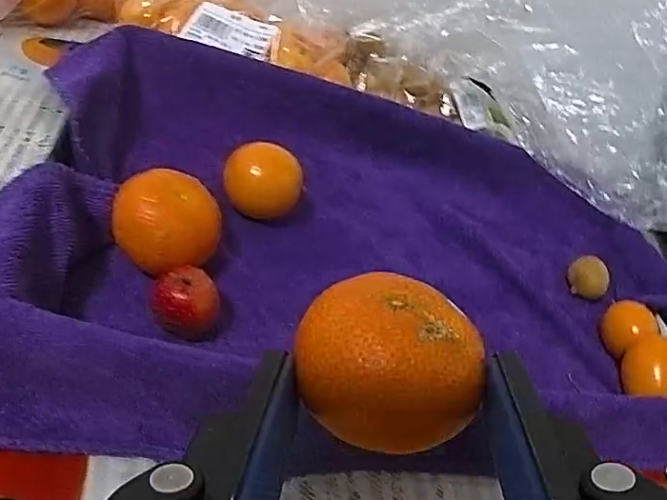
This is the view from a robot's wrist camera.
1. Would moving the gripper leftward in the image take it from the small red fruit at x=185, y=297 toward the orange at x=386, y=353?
no
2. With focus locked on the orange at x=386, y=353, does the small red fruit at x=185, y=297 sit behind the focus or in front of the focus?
behind the focus
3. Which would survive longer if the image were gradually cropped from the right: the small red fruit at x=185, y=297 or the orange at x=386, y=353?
the small red fruit
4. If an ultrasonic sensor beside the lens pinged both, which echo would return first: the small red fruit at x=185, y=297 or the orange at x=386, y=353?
the orange
